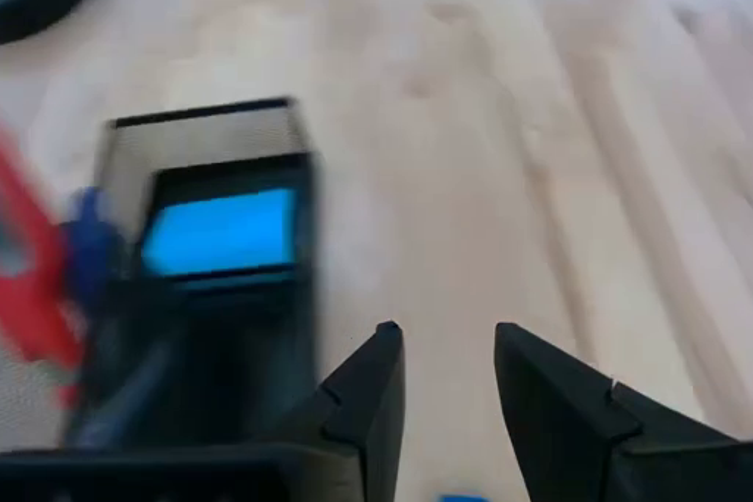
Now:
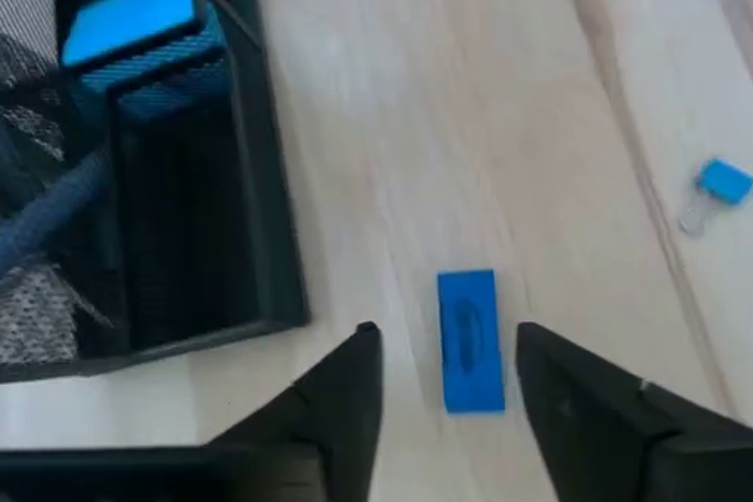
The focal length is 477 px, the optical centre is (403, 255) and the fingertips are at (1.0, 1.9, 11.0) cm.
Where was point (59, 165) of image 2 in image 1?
[141, 356]
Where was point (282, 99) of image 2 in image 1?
[322, 297]
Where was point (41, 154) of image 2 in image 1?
[133, 347]
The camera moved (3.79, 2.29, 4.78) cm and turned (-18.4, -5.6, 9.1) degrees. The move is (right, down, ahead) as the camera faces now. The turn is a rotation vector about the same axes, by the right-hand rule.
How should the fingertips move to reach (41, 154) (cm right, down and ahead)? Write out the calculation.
Same point in image 1: (133, 347)
Lens distortion: small
Corrected for the turn = (133, 347) rotated by (18.4, 5.6, -9.1) degrees = (201, 228)
Parallax in x = 201 − 41 = 160 px
Pixels from centre = 201 − 403 = -202 px
Depth = (focal length × move right − pixels from centre × move ahead) / parallax = (477 × 3.79 − (-202) × 4.78) / 160 = (1807.83 − (-965.56)) / 160 = 2773.39 / 160 = 17.3 cm
Right of the camera ≈ -13.3 cm
Down from the camera ≈ -3.7 cm
Offset = (right, down, depth) − fingertips = (-13.3, -3.7, 17.3) − (1.0, 1.9, 11.0) = (-14.3, -5.6, 6.3) cm
Between the fingers? no
